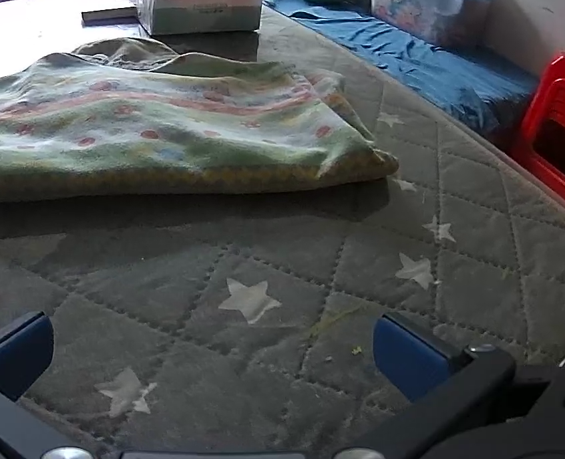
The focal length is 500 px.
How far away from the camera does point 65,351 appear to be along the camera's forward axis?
0.575ft

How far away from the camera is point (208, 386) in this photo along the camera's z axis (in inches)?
6.89

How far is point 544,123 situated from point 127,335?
1.327 m

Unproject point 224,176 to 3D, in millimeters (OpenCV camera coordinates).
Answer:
(-30, -27, 254)

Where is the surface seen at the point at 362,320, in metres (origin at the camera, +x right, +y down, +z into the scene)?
(0.035, 0.039, 0.211)

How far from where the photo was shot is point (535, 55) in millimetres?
1456

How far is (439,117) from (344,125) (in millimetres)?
142

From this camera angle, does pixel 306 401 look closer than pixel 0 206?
Yes

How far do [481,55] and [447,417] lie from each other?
1.723 meters

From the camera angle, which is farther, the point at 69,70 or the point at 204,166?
the point at 69,70

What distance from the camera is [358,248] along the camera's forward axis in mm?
248

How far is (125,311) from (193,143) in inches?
4.12

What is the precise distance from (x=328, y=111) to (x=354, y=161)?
4.9cm

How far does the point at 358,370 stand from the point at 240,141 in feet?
0.460

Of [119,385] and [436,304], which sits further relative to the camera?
[436,304]

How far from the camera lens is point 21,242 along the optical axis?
21.5 cm

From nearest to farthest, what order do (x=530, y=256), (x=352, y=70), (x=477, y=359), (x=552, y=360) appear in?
(x=477, y=359) < (x=552, y=360) < (x=530, y=256) < (x=352, y=70)

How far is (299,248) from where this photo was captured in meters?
0.241

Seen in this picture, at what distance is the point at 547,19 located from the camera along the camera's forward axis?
137.0 centimetres

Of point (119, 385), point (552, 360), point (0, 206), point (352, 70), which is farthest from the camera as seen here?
point (352, 70)

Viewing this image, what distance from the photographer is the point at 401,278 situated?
0.235 metres

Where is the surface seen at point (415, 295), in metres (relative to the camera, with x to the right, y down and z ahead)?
(0.062, 0.031, 0.226)

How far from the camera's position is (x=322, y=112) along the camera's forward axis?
304mm
